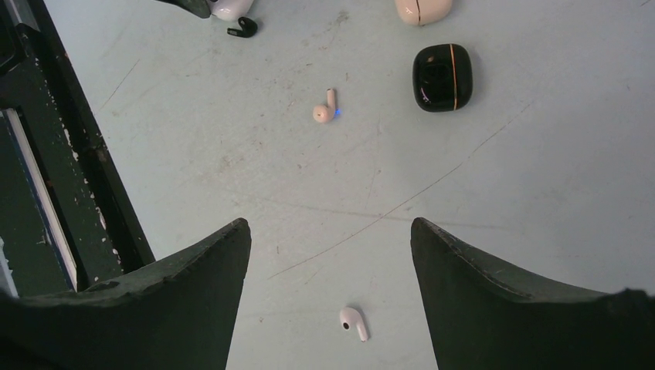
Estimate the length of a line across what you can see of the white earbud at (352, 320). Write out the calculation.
Physical size ~ 2.6 cm
Opposite edges: (340, 312), (366, 331)
Size in pixels = sqrt((366 - 340)**2 + (331 - 312)**2) = 32 px
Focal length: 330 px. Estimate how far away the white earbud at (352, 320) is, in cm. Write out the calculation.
Distance from the camera = focal length * physical size / size in pixels = 330 * 2.6 / 32 = 26.8 cm
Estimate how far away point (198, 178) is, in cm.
31.3
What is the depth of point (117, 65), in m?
0.34
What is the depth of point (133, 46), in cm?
34.0
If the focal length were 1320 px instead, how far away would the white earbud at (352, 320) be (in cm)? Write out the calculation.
Distance from the camera = focal length * physical size / size in pixels = 1320 * 2.6 / 32 = 107.2 cm
